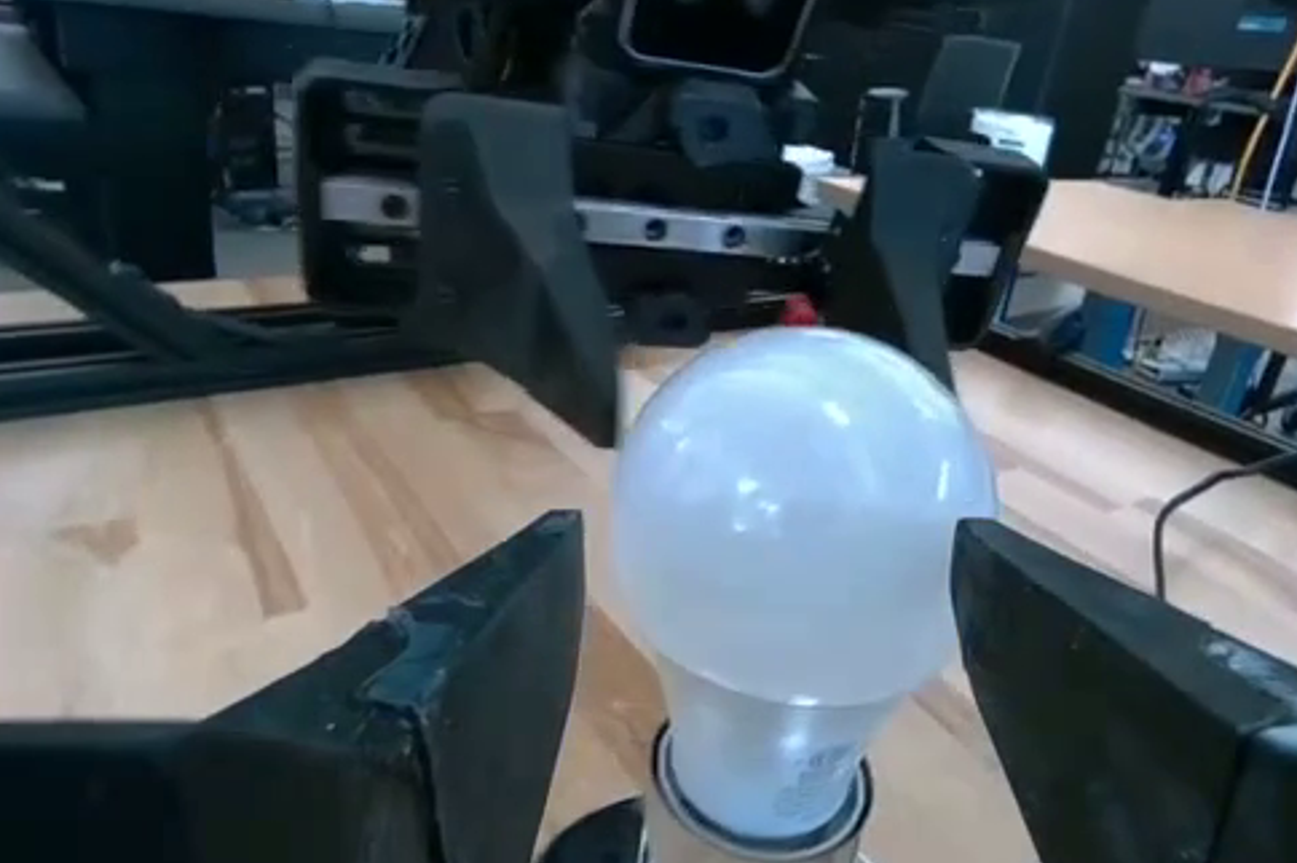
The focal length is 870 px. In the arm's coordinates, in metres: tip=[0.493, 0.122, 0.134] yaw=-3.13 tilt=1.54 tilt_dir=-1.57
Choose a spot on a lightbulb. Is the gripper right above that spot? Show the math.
Lightbulb: at (799, 550)
Where the gripper would land: (767, 596)
Offset right in the image ≈ 0.004 m
Offset up in the image ≈ 0.003 m
Image right, in the arm's axes = (cos(yaw), sin(yaw)) = (cos(-3.13), sin(-3.13)) = (-1.000, -0.012)
Image up, in the arm's axes = (-sin(yaw), cos(yaw)) = (0.012, -1.000)
Move = offset right × image right + offset up × image up = 0.004 × (-1.000, -0.012) + 0.003 × (0.012, -1.000) = (-0.004, -0.003) m
Goal = tip + move = (0.493, 0.122) + (-0.004, -0.003) = (0.489, 0.119) m
Distance to move = √((-0.004)² + (-0.003)²) = 0.005 m
Lined up (within 0.02 m)? 0.005 < 0.02, so yes
